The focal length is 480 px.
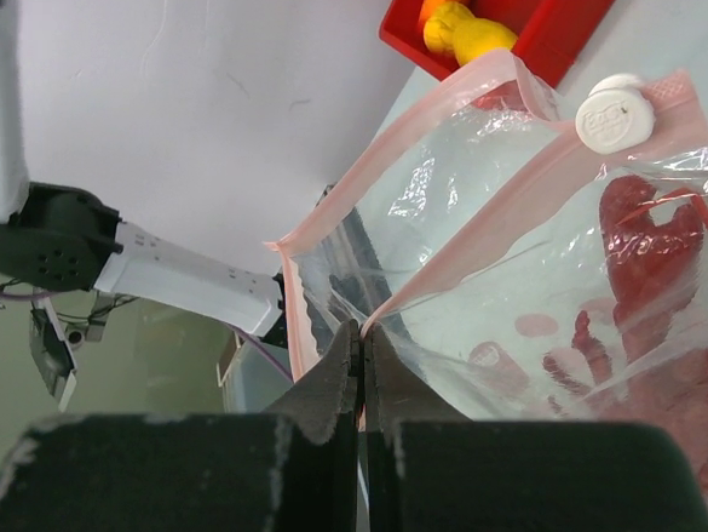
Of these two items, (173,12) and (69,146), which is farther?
(69,146)

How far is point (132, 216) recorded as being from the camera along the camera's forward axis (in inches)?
31.74

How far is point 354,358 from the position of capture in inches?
4.34

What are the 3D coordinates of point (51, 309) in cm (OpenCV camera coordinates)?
(-49.5, 7.2, 78.1)

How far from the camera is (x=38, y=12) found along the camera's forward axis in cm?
58.3

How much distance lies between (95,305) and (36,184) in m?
0.50

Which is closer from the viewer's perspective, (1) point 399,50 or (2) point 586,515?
(2) point 586,515

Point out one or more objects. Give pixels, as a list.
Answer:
- white slider (616, 112)

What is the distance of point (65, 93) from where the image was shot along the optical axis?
650 mm

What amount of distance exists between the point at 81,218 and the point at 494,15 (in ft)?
1.65

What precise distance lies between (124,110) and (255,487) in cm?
76.6

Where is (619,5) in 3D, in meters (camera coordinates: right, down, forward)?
(0.237, -0.232, 0.416)

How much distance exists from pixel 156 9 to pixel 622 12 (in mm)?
537

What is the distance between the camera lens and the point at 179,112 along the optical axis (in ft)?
2.32

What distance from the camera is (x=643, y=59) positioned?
38.5cm

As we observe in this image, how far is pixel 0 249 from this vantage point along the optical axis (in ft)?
1.35

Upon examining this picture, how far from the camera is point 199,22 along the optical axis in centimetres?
63.3

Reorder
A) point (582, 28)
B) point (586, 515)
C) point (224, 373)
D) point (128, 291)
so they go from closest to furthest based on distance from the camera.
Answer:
point (586, 515) → point (582, 28) → point (128, 291) → point (224, 373)
